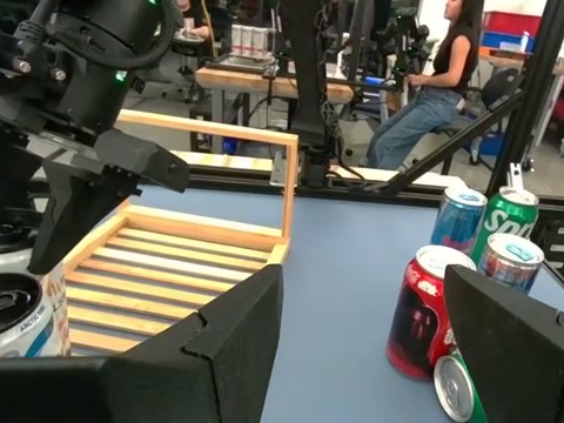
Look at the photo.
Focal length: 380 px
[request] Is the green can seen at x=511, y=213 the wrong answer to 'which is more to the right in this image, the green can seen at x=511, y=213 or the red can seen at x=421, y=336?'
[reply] no
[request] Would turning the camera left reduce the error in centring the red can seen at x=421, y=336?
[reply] no
